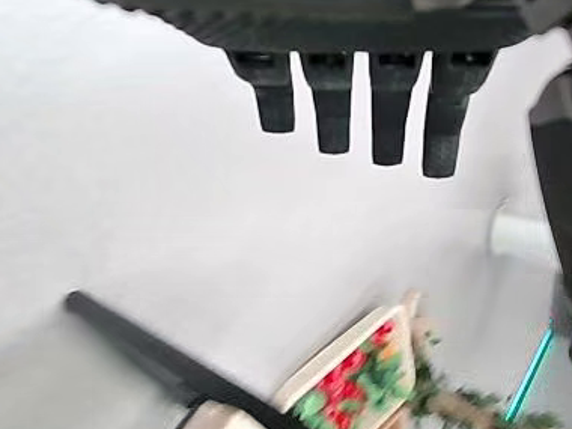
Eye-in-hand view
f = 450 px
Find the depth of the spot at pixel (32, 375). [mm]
688 millimetres
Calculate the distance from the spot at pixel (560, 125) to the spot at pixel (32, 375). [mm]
763 millimetres
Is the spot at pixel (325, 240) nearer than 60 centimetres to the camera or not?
no
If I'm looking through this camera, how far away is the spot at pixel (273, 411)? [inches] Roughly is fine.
17 inches
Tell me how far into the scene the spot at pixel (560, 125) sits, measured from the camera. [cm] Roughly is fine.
7 centimetres
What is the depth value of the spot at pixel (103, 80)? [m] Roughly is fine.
0.67 metres
